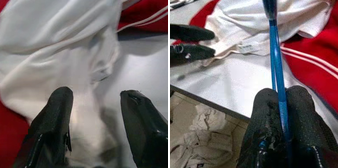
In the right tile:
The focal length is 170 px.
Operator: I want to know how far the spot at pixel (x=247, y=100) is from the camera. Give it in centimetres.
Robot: 22.3 cm
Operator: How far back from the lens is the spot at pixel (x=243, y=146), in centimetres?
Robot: 6.3 cm
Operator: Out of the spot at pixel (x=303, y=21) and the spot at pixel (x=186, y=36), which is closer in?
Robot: the spot at pixel (x=303, y=21)
